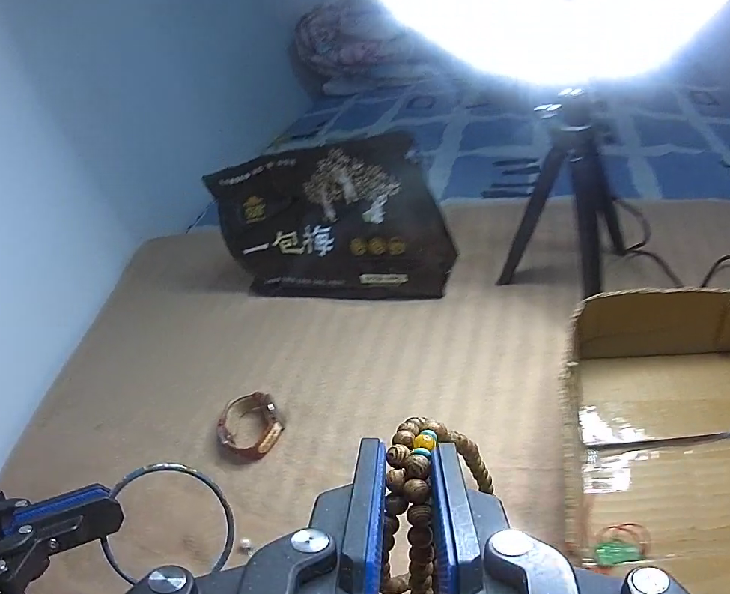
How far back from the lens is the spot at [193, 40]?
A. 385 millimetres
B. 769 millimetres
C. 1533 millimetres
B. 769 millimetres
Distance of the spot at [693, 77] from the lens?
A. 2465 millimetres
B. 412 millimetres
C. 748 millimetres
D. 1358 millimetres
C. 748 millimetres
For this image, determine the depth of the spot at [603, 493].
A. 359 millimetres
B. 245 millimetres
B. 245 millimetres
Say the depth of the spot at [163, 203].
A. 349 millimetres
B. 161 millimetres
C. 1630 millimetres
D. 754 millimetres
D. 754 millimetres
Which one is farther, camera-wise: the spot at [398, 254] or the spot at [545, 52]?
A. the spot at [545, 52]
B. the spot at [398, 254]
B. the spot at [398, 254]
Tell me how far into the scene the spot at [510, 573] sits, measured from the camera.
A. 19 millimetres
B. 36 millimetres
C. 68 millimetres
C. 68 millimetres
